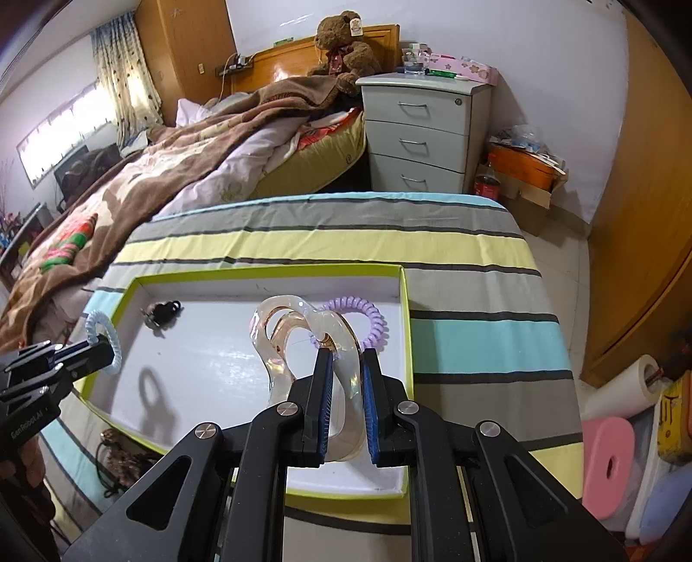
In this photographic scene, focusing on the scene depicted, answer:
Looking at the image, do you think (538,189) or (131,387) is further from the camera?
(538,189)

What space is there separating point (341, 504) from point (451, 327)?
0.14 metres

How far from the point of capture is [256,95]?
37.06 inches

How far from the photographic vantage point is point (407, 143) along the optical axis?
0.80 m

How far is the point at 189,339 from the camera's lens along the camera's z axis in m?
0.20

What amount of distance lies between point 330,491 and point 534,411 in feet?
0.46

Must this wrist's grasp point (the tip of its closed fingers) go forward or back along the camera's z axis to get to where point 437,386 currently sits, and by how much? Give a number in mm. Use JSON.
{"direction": "forward", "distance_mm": 31}

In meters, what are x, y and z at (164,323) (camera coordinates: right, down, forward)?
(-0.175, 0.032, 0.215)

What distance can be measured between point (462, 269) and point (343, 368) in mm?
159

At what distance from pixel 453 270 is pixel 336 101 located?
0.97 m

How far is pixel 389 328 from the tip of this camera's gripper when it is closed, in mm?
69

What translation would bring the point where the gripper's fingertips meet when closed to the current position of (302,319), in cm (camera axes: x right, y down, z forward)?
(-2.2, -2.2, 0.3)

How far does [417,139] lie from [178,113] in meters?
1.77

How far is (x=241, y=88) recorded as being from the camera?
58.63 inches

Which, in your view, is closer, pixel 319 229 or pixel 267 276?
pixel 267 276

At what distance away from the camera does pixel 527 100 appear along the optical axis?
2.262ft

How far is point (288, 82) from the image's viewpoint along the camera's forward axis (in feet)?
2.70

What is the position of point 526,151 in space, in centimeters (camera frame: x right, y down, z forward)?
(72.7, -55.4, 76.7)

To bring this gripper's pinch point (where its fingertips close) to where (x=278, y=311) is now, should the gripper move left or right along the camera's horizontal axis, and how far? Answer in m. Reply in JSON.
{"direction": "left", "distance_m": 0.038}

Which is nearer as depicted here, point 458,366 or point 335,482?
point 335,482

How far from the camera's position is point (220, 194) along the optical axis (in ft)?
1.84

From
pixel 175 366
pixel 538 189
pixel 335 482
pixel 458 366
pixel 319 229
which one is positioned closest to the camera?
pixel 335 482

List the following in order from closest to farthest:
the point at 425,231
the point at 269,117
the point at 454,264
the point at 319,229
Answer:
the point at 454,264 → the point at 425,231 → the point at 319,229 → the point at 269,117

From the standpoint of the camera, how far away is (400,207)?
0.28 m

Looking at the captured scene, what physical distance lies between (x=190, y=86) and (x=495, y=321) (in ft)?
7.46

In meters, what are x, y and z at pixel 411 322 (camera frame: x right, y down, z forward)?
(0.050, 0.024, 0.193)

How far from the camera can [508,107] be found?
0.77 metres
